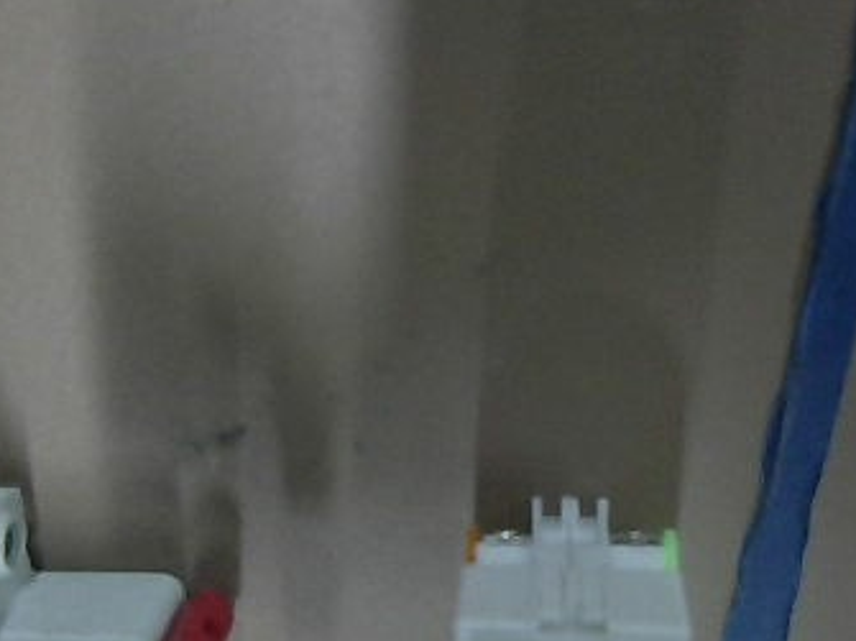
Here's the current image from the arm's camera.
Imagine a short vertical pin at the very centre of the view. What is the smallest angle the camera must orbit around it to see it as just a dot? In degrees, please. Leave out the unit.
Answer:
21
